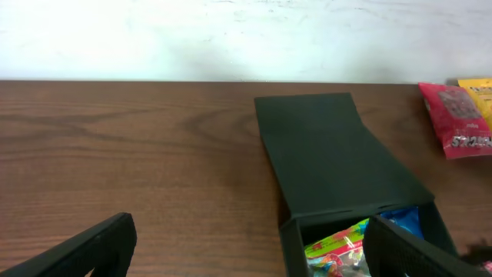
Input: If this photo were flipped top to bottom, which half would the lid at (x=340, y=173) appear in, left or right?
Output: Right
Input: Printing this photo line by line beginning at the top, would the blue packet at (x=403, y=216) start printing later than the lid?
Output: Yes
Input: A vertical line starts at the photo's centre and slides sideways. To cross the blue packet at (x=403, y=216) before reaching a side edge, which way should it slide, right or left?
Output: Right
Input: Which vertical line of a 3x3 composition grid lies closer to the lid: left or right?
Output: Right
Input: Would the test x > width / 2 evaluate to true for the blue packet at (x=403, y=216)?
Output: Yes
